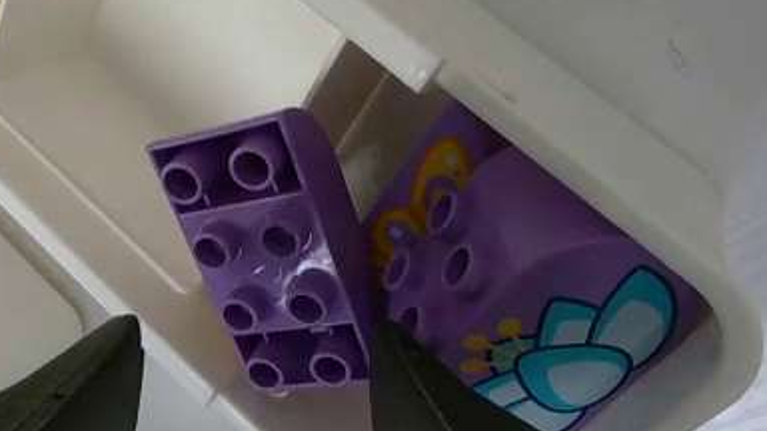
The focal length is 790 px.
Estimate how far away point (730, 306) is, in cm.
11.5
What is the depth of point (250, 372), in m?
0.169
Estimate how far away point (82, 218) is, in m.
0.197
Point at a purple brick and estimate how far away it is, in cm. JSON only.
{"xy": [254, 188], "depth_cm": 14.7}
